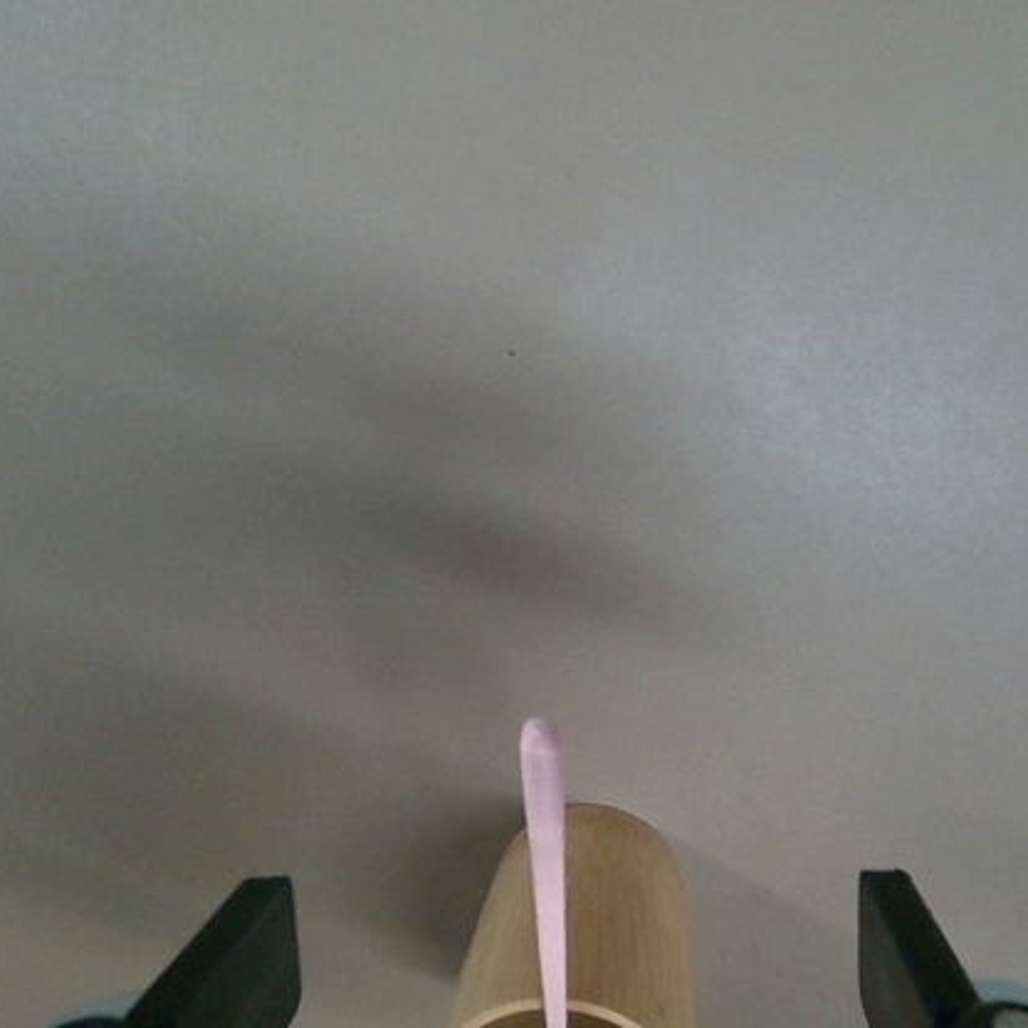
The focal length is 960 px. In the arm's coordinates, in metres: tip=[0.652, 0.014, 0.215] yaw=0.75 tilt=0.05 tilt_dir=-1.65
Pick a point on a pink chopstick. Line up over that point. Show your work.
Pink chopstick: pixel (542, 742)
Where the gripper would land: (628, 612)
Error right in the image ≈ -0.010 m
Error up in the image ≈ 0.016 m (measured in the arm's xy plane; from this camera angle, the point appears below the landing spot)
Image right, in the arm's axes = (cos(yaw), sin(yaw)) = (cos(0.75), sin(0.75)) = (0.732, 0.682)
Image up, in the arm's axes = (-sin(yaw), cos(yaw)) = (-0.682, 0.732)
Move = error right × image right + error up × image up = -0.010 × (0.732, 0.682) + 0.016 × (-0.682, 0.732) = (-0.018, 0.005) m
Target = tip + move = (0.652, 0.014) + (-0.018, 0.005) = (0.634, 0.019) m
Distance to move = √((-0.018)² + 0.005²) = 0.019 m
Already lined up (within 0.02 m)? 0.019 < 0.02, so yes
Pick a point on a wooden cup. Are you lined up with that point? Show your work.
Wooden cup: pixel (628, 977)
Where the gripper would land: (628, 612)
Error right in the image ≈ 0.002 m
Error up in the image ≈ -0.090 m
Image right, in the arm's axes = (cos(yaw), sin(yaw)) = (cos(0.75), sin(0.75)) = (0.732, 0.682)
Image up, in the arm's axes = (-sin(yaw), cos(yaw)) = (-0.682, 0.732)
Move = error right × image right + error up × image up = 0.002 × (0.732, 0.682) + (-0.090) × (-0.682, 0.732) = (0.063, -0.065) m
Target = tip + move = (0.652, 0.014) + (0.063, -0.065) = (0.715, -0.051) m
Distance to move = √(0.063² + (-0.065)²) = 0.091 m
Lined up (within 0.02 m)? 0.091 ≥ 0.02, so no
